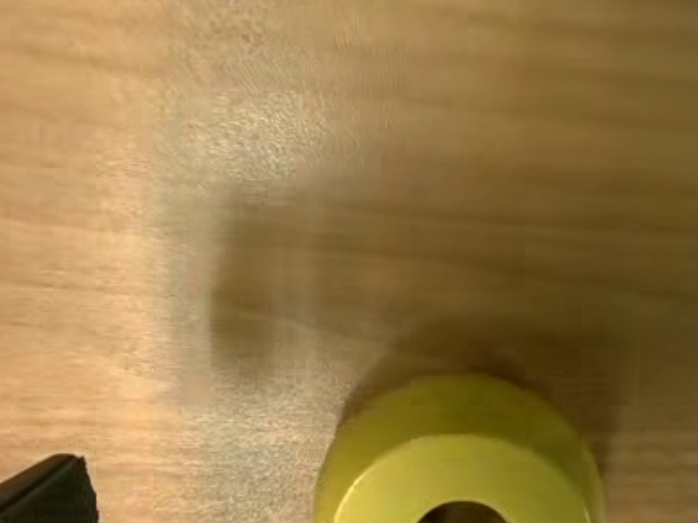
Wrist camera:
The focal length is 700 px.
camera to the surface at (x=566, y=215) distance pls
I'd say 11.4 centimetres.
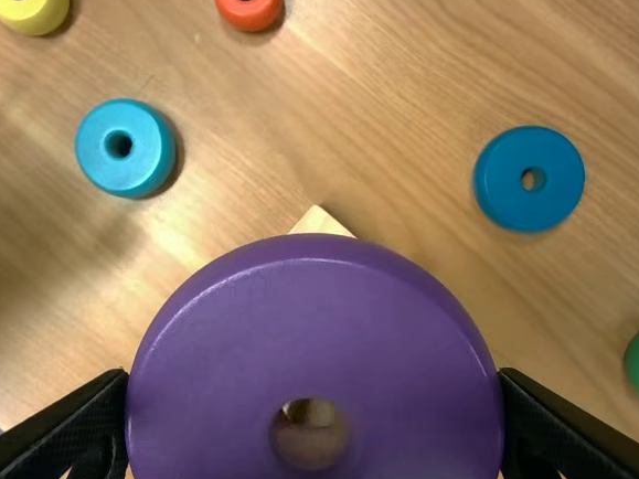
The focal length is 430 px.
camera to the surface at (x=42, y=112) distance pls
I'd say 28.4 centimetres.
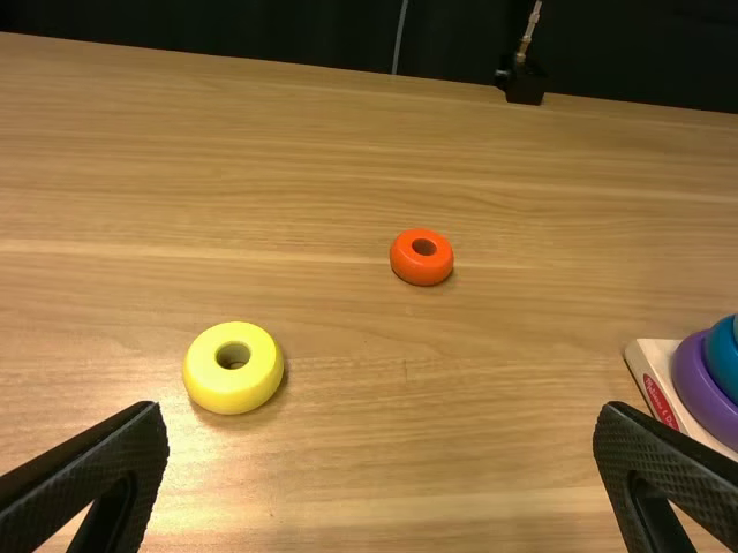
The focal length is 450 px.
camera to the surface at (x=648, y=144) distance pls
I'd say 52.9 centimetres.
